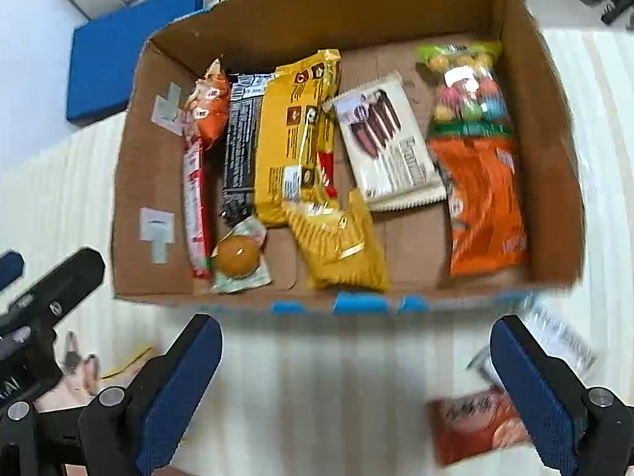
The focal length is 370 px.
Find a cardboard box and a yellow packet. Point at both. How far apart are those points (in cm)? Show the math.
Cardboard box: at (375, 8), depth ≈ 28.0 cm
Yellow packet: at (295, 138), depth ≈ 30.4 cm
Gap across the image ≈ 13.0 cm
Depth gap = 30.4 − 28.0 = 2.4 cm
Distance = √(gap across the image² + depth gap²) = √(13.0² + 2.4²) = 13.2 cm
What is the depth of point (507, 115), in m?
0.267
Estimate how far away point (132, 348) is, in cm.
34.5
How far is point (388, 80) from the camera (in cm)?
29.8
